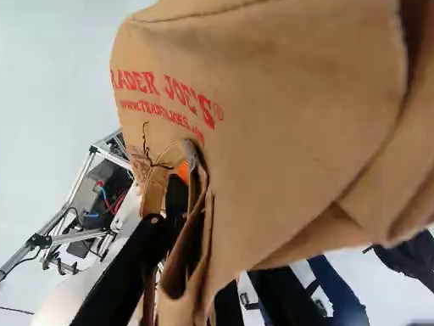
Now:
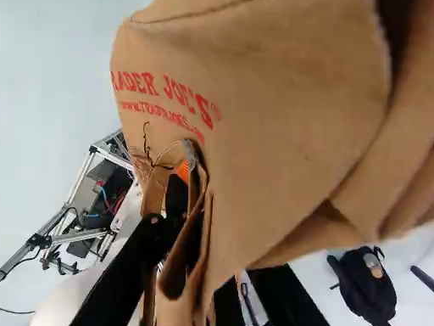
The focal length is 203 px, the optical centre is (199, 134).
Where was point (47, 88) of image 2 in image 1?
[47, 76]
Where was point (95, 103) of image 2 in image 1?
[97, 84]
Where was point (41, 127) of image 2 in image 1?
[47, 117]
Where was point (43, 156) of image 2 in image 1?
[52, 147]
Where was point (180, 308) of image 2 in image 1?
moved
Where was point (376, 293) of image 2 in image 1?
[414, 244]
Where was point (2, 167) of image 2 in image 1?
[12, 164]
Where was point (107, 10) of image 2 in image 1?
out of view
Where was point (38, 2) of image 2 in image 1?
out of view
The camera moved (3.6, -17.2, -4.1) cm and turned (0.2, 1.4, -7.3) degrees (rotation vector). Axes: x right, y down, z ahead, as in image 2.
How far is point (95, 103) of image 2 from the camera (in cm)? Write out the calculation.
Same point in image 1: (97, 84)
Lens distortion: small
Corrected for the turn = (97, 84) rotated by (-0.2, -1.4, 7.3) degrees = (98, 71)
Disparity in y = 71 - 103 = -32 px
Pixels from centre = 71 - 134 = -63 px
Depth = (focal length * move down - pixels from centre * move ahead) / disparity = (203 * (-17.2) - (-63) * (-4.1)) / (-32) = (-3491.6 - 258.3) / (-32) = -3749.9 / (-32) = 117.2 cm
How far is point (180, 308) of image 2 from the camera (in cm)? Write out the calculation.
Same point in image 1: it moved, so can't triangulate
Depth by eye ~ 8.2 cm
